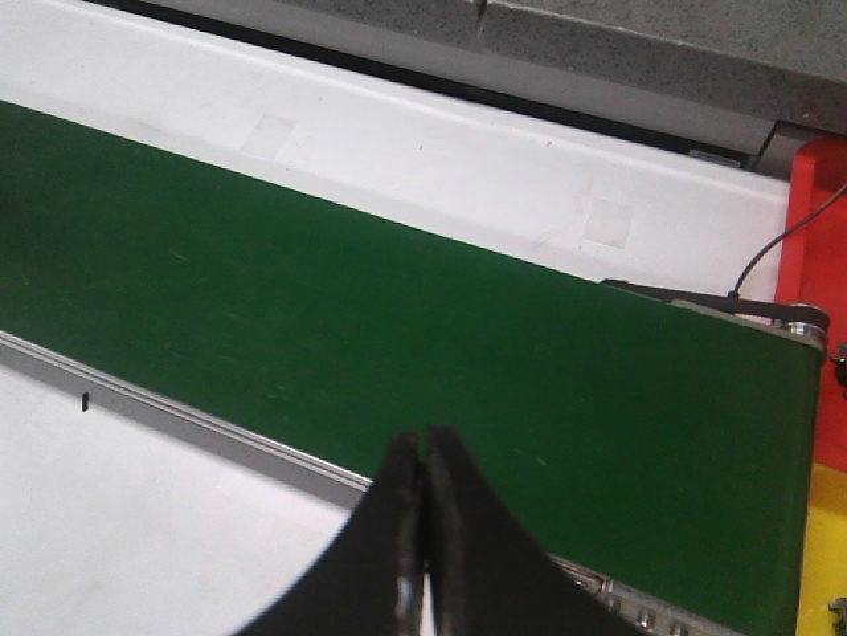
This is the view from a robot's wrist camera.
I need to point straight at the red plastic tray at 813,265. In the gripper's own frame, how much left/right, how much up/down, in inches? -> right: 10.3 in, down: 2.4 in
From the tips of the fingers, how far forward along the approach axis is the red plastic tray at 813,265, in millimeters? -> ~328 mm
